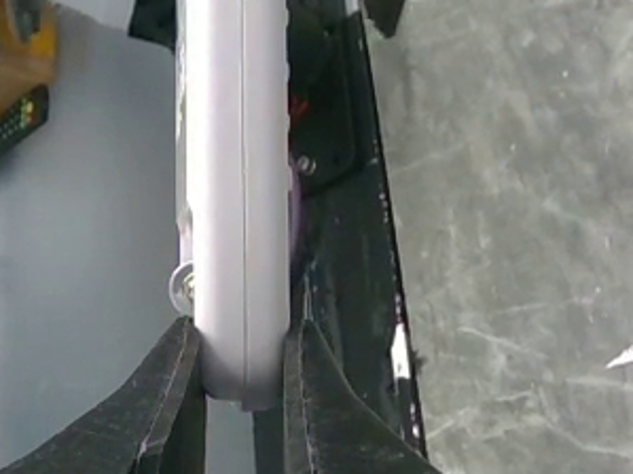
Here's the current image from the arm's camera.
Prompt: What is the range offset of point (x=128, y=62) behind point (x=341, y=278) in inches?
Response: 10.0 inches

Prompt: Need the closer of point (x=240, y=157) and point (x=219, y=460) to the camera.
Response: Point (x=240, y=157)

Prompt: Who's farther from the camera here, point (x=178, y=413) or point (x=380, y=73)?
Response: Point (x=380, y=73)

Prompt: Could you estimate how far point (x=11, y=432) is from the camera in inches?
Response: 28.2 inches

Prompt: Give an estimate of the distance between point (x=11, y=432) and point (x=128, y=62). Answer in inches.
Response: 13.6 inches

